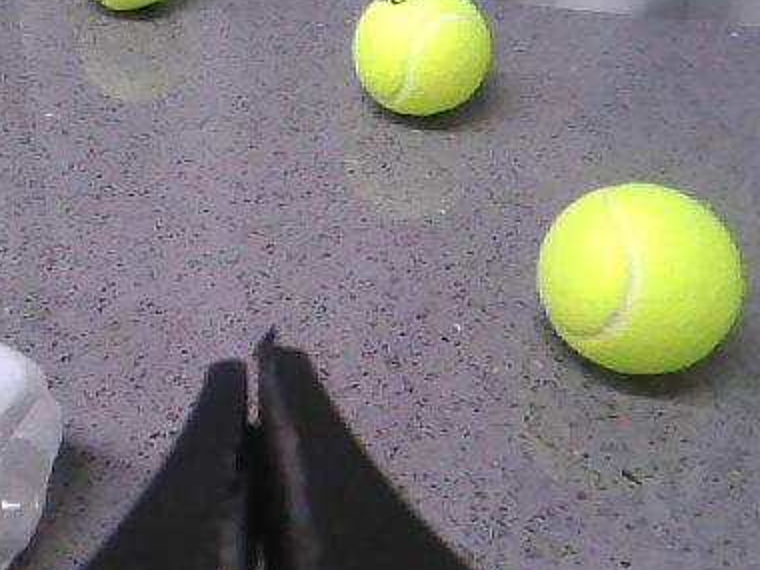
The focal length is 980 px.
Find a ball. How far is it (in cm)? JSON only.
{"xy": [641, 277], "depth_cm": 32.2}
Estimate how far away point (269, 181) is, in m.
0.45
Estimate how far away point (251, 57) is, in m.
0.56
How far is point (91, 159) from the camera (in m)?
0.47
